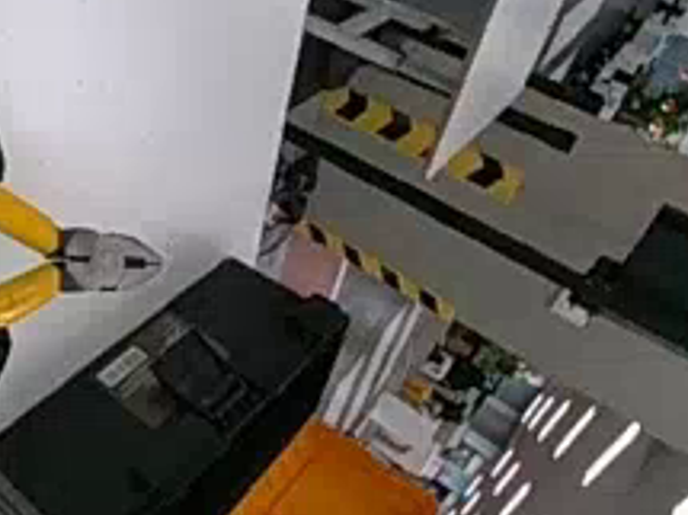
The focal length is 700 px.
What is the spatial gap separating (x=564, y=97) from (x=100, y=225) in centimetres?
251.5

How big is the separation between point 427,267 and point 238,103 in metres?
2.320

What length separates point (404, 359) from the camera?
30.032 ft

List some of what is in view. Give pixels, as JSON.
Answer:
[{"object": "pliers", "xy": [107, 260]}]

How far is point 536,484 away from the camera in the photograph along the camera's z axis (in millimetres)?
10044

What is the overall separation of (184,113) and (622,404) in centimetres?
256.9

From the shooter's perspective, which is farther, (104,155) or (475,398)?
(475,398)

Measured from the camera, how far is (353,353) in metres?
6.163

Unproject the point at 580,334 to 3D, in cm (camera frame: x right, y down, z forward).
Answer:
(84.1, 27.9, 268.8)

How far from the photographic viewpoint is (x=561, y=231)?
8.607ft

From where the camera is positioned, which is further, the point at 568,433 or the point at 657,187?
the point at 568,433

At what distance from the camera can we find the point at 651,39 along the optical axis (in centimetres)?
1172.0

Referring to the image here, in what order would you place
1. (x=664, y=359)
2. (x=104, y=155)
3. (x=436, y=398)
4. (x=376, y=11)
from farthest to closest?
(x=436, y=398), (x=664, y=359), (x=376, y=11), (x=104, y=155)

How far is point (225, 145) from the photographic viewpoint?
60.9 cm

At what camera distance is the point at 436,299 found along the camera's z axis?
2.915 m

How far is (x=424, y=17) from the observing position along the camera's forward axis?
1.764 metres

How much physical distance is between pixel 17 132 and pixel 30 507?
285 mm

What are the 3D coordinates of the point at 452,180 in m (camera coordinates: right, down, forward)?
(0.389, -0.286, 2.672)
